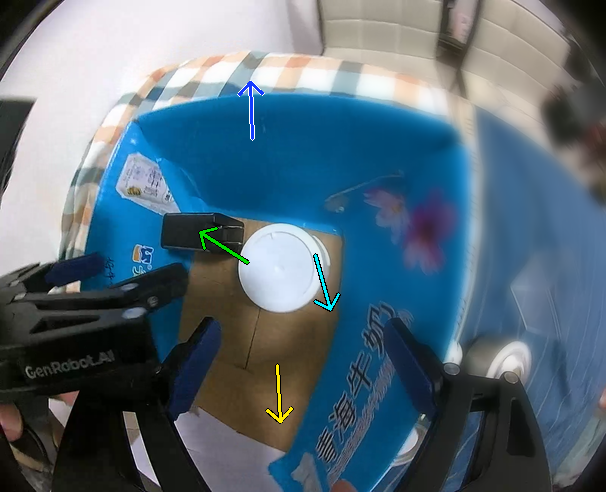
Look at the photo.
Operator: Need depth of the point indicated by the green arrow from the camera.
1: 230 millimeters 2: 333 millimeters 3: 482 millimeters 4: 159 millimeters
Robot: 4: 159 millimeters
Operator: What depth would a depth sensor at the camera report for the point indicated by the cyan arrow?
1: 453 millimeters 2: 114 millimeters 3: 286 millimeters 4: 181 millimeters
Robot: 4: 181 millimeters
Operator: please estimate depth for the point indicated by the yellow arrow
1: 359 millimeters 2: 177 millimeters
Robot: 2: 177 millimeters
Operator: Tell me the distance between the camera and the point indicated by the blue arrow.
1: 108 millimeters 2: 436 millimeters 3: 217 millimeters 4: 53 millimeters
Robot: 3: 217 millimeters
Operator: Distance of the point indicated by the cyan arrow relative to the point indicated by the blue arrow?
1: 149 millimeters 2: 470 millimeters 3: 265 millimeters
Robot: 3: 265 millimeters
